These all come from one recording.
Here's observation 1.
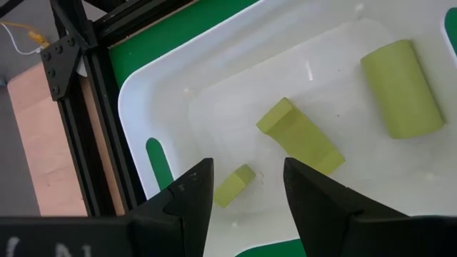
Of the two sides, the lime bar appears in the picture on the right.
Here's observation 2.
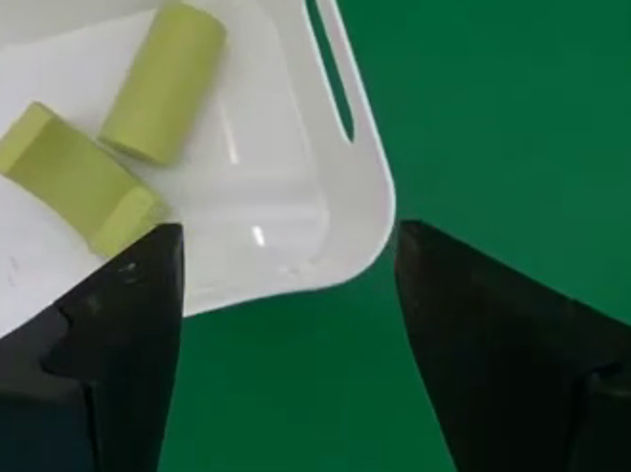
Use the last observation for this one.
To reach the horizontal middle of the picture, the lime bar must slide right.
